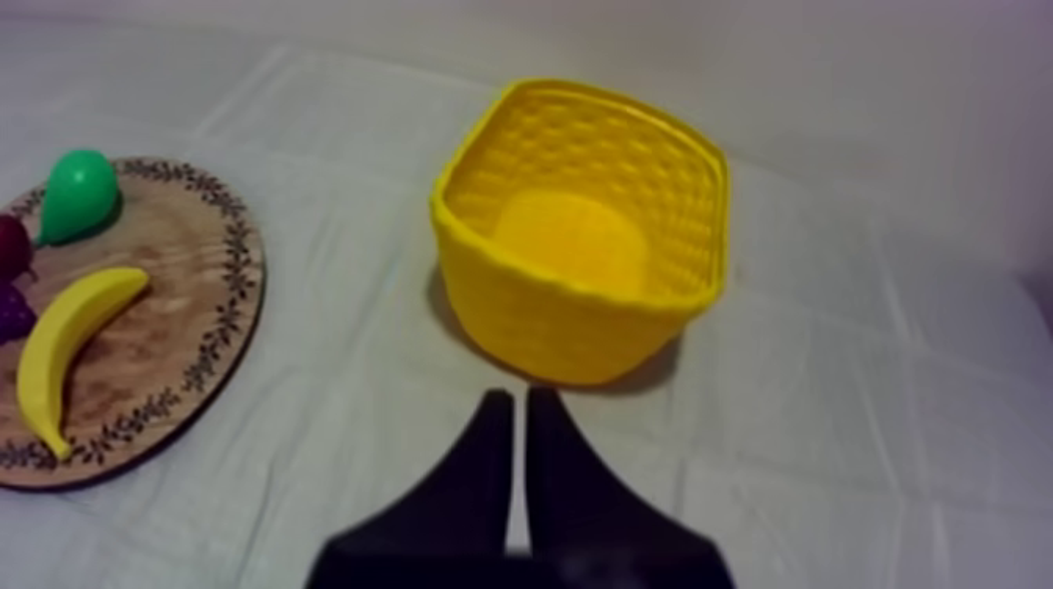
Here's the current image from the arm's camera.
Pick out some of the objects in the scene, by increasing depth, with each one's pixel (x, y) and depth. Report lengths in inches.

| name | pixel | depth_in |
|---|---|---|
| yellow banana | [82, 309] | 12.5 |
| round wooden board | [137, 384] | 12.7 |
| green toy pear | [82, 196] | 14.4 |
| yellow basket | [580, 229] | 19.9 |

